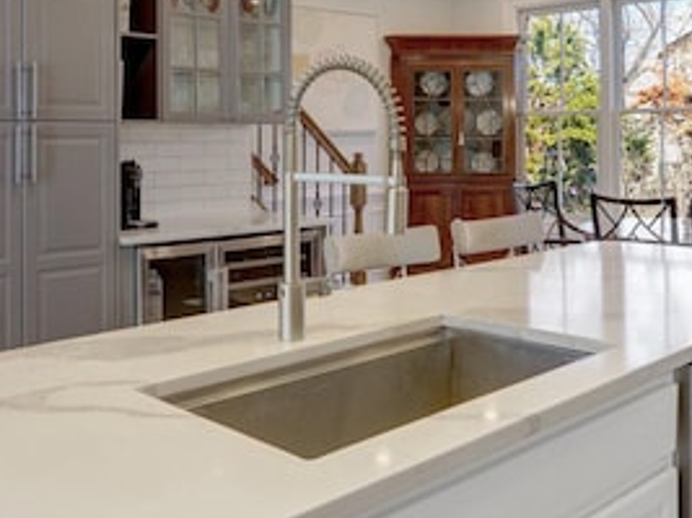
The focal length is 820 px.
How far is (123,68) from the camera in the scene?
3.97 metres

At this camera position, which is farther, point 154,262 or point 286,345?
point 154,262

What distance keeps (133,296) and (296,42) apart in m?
2.81

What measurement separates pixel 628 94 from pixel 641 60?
10.5 inches

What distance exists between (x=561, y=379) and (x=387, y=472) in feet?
1.56

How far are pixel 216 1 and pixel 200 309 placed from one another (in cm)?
156

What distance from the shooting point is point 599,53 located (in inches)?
244

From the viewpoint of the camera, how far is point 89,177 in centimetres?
363

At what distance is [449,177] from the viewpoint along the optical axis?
6.52 metres

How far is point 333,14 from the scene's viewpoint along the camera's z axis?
6154mm

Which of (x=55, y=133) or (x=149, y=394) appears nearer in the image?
(x=149, y=394)

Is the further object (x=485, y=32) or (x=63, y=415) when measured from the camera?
(x=485, y=32)

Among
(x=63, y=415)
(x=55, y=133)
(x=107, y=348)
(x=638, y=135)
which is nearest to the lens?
(x=63, y=415)

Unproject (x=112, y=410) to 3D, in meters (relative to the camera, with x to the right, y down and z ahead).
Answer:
(-0.33, 0.21, 1.21)

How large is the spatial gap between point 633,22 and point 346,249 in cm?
485

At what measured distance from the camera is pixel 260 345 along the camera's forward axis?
1.55m

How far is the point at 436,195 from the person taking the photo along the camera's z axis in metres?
6.52

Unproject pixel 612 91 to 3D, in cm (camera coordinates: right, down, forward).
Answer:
(205, -129, 614)

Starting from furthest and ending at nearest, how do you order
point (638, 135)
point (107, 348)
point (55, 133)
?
point (638, 135)
point (55, 133)
point (107, 348)

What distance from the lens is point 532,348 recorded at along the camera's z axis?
5.56ft

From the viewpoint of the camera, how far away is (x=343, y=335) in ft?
5.39

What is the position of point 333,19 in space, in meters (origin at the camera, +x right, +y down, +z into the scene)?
(-0.10, -1.84, 6.15)

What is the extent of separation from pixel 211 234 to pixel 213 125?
0.83m
